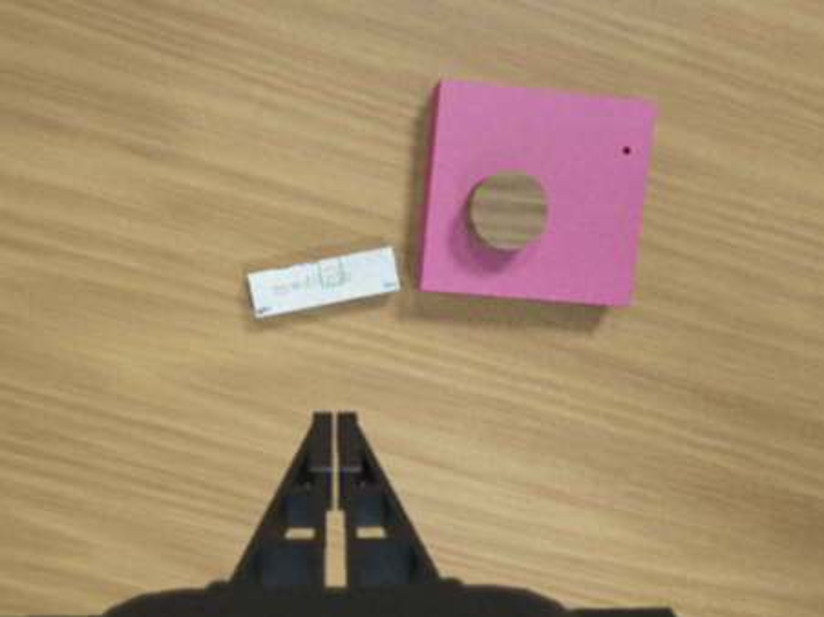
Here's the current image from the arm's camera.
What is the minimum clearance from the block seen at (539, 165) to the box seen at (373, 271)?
1cm.

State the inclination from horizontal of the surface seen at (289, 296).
0 degrees.

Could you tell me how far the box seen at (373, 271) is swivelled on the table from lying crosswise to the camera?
10 degrees.

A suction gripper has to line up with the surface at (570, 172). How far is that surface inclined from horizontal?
0 degrees.

